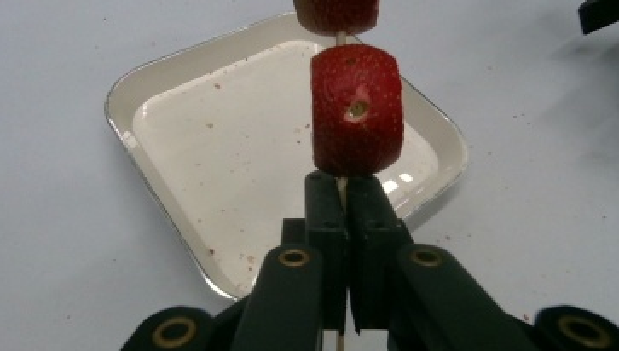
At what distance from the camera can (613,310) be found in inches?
6.92

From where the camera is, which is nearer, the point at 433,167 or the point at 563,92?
the point at 433,167

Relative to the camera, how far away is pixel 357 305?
0.261 ft

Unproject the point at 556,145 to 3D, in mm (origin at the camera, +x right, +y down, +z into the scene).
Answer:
(151, -18, 229)

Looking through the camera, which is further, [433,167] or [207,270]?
[433,167]

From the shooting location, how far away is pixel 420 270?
0.218 ft

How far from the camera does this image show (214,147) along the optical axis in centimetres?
19.6

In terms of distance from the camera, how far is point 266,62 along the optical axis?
0.774ft

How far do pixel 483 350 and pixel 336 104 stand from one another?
0.052 m

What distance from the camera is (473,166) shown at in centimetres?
21.3

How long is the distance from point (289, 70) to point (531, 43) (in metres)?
0.191

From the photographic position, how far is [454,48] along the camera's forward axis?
0.270m

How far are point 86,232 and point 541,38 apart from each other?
334mm

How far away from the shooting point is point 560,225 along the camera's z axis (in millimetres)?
198

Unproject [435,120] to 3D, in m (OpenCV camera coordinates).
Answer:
(0.070, -0.031, 0.208)

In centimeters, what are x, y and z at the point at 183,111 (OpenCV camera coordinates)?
(-7.1, -3.6, 20.6)

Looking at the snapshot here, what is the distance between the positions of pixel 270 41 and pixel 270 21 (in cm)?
1.3

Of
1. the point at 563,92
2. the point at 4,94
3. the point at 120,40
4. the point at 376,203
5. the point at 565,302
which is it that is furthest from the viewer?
the point at 563,92

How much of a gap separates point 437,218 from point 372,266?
0.422 ft

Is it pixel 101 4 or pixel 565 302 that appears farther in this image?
pixel 101 4

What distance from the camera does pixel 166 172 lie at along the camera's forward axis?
0.185 m

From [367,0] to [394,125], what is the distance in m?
0.032

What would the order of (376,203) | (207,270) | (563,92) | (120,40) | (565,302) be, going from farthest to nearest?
(563,92), (120,40), (565,302), (207,270), (376,203)
